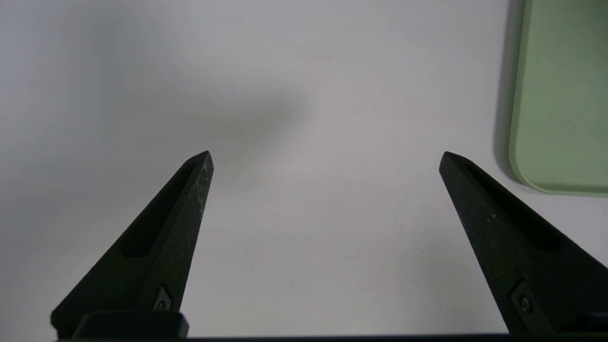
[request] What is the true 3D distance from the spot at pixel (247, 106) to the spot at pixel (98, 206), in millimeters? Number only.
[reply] 139
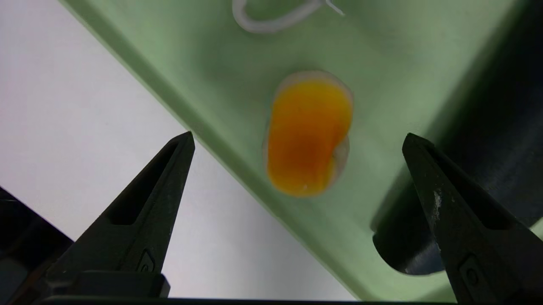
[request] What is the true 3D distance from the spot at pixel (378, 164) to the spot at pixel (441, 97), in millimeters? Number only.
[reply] 52
